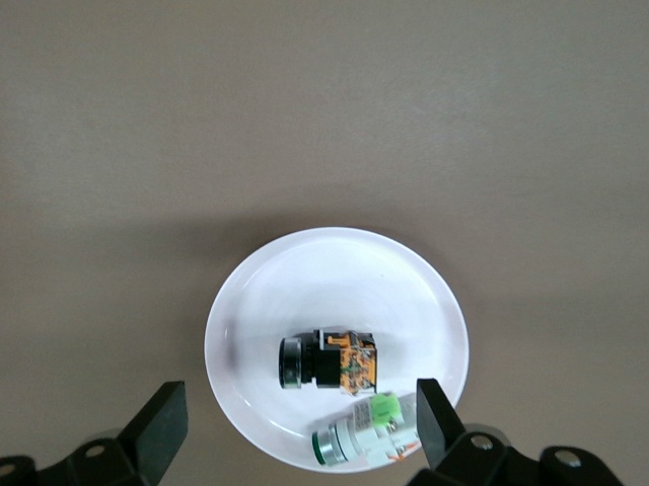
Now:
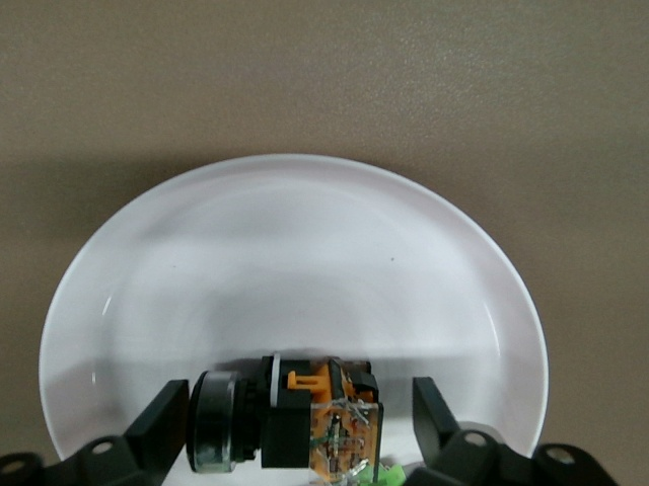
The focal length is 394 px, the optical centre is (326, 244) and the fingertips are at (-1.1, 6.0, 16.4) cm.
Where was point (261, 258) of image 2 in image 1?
[312, 278]
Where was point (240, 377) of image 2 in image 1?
[303, 340]
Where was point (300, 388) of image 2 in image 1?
[334, 343]
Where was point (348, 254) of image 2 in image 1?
[358, 274]
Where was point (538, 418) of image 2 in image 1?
[465, 356]
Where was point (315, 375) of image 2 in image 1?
[342, 338]
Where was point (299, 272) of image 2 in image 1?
[332, 285]
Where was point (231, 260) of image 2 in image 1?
[297, 280]
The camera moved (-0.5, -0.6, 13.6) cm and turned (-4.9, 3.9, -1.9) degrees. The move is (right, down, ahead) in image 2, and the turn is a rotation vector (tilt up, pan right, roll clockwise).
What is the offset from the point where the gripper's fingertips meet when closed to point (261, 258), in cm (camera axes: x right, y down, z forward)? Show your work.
In image 1: (312, 278)
Lens distortion: small
With the camera's turn undone = (312, 278) rotated by (4.9, -3.9, 1.9) degrees = (285, 243)
Disparity in x = 285 - 261 = 24 px
Pixels from centre = 285 - 326 = -41 px
Depth = (focal length × move right - pixels from centre × move ahead) / disparity = (394 × (-0.5) - (-41) × 13.6) / 24 = (-197 - (-557.6)) / 24 = 360.6 / 24 = 15.0 cm
Right of the camera = (x - centre x) × depth / focal length = (261 - 326) × 15.0 / 394 = -2.5 cm
Down from the camera = (y - centre y) × depth / focal length = (258 - 244) × 15.0 / 394 = 0.5 cm
Offset = (right, down, depth) - fingertips = (-2.5, 0.5, 15.0) - (-1.1, 6.0, 16.4) = (-1.4, -5.5, -1.4) cm
Between the fingers? no
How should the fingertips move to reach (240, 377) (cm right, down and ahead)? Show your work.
In image 1: (303, 340)
Lens distortion: small
With the camera's turn undone = (303, 340) rotated by (4.9, -3.9, 1.9) degrees = (274, 304)
Disparity in y = 304 - 377 = -73 px
Pixels from centre = 304 - 244 = 60 px
Depth = (focal length × move down - pixels from centre × move ahead) / disparity = (394 × (-0.6) - 60 × 13.6) / (-73) = (-236.4 - 816) / (-73) = -1052.4 / (-73) = 14.4 cm
Right of the camera = (x - centre x) × depth / focal length = (240 - 326) × 14.4 / 394 = -3.1 cm
Down from the camera = (y - centre y) × depth / focal length = (377 - 244) × 14.4 / 394 = 4.9 cm
Offset = (right, down, depth) - fingertips = (-3.1, 4.9, 14.4) - (-1.1, 6.0, 16.4) = (-2.0, -1.1, -2.0) cm
Between the fingers? maybe
